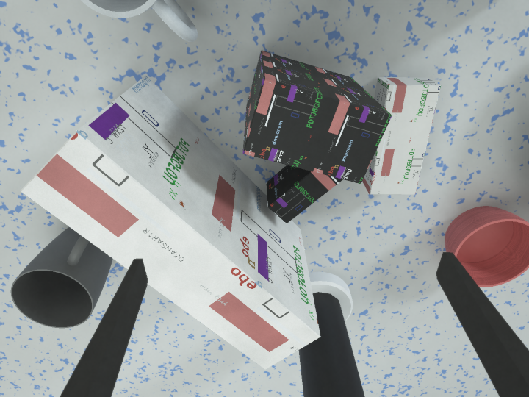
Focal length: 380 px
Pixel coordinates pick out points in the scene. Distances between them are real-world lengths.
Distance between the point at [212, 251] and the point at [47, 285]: 260 mm
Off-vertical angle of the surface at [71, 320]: 1°
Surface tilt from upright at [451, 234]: 14°
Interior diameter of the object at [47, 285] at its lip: 74 mm
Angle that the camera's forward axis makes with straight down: 29°
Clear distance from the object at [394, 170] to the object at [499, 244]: 77 mm
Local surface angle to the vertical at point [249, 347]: 90°
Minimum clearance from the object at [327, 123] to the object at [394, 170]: 25 mm
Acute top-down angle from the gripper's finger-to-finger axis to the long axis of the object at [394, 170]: 88°
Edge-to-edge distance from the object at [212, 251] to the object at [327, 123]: 51 mm
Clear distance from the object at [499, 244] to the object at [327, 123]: 179 mm
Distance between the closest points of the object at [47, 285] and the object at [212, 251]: 78 mm
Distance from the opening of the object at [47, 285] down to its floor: 84 mm
